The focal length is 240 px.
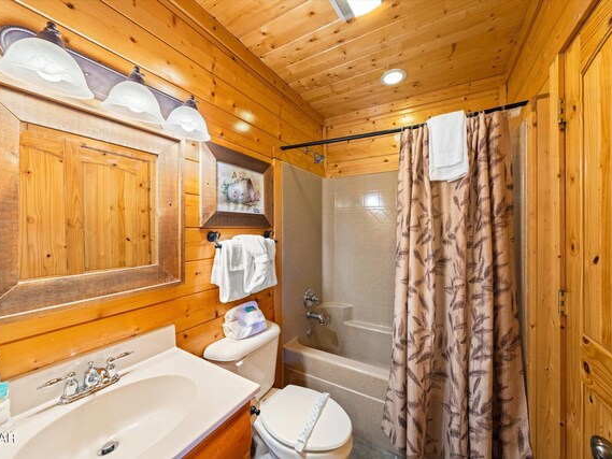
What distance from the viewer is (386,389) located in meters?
1.40

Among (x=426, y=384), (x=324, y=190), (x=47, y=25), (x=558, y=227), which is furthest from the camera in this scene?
(x=324, y=190)

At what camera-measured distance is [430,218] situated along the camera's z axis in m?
1.30

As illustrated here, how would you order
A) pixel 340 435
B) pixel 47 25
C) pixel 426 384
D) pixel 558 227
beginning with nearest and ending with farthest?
pixel 47 25 → pixel 558 227 → pixel 340 435 → pixel 426 384

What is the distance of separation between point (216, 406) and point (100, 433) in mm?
423

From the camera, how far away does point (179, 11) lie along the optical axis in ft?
3.90

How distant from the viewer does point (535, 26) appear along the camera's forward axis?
118 centimetres

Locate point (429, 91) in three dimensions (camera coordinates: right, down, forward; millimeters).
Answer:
(1060, -1172, 1979)

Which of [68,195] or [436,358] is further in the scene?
[436,358]

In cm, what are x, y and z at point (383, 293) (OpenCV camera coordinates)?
(73, 60, 217)

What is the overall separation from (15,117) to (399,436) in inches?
82.3

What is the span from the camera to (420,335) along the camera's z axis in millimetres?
1281

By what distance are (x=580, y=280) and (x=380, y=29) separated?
5.08 ft

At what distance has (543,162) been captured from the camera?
1.06 meters

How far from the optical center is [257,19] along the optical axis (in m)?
1.33

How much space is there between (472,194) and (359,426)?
61.2 inches

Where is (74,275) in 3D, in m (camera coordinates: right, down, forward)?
(-0.80, 0.16, 0.85)

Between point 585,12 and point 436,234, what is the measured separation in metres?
0.96

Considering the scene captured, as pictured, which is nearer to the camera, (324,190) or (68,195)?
(68,195)

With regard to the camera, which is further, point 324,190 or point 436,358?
point 324,190

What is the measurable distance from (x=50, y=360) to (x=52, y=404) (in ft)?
0.44

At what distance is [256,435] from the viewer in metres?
1.20

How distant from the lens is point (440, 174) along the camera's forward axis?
4.17ft
